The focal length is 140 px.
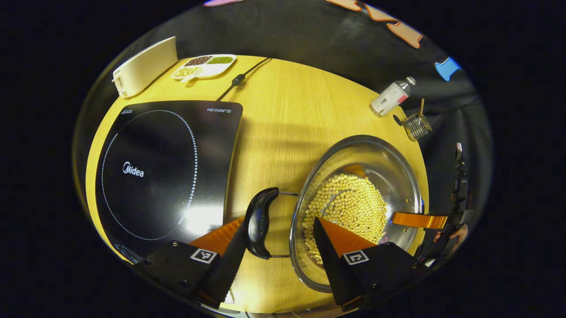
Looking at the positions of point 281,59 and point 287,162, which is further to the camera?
point 281,59

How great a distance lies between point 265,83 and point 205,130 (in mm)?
203

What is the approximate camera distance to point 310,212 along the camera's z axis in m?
0.19

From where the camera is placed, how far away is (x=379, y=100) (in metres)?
0.28

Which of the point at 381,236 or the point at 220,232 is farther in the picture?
the point at 381,236

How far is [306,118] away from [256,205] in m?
0.21

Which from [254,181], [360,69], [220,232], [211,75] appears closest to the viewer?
[220,232]

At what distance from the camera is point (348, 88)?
0.34 meters

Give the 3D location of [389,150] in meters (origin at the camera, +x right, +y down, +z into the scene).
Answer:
(0.174, -0.020, 0.181)

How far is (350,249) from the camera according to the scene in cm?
7.3

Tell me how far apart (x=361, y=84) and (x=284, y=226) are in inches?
21.70

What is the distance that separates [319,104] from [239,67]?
0.767 feet

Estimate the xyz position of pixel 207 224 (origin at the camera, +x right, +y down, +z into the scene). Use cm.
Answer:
(-7.8, 7.4, 11.9)

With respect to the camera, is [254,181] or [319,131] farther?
[319,131]

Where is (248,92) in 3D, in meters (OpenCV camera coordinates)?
(-0.067, -0.159, 0.249)

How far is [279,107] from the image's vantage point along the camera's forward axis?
0.827 feet

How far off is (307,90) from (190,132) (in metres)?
0.27

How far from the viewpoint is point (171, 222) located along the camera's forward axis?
0.11 meters

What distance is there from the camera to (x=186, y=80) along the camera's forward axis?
0.688 feet

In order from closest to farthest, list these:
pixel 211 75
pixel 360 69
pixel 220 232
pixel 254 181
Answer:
pixel 220 232, pixel 254 181, pixel 211 75, pixel 360 69

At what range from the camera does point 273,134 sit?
22.9 centimetres

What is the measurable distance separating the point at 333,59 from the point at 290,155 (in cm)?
37.4

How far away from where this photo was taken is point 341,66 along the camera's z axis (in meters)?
0.32
